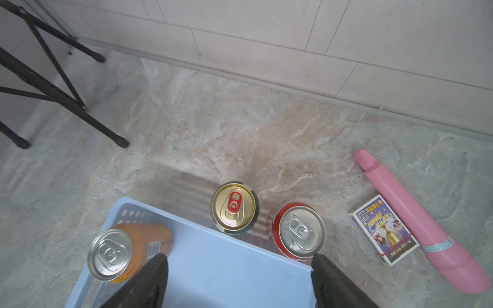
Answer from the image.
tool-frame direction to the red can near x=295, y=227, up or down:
Down
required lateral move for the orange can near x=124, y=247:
Left
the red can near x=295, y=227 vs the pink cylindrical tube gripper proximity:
The red can
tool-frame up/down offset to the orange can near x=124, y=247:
Down: 9.4 cm
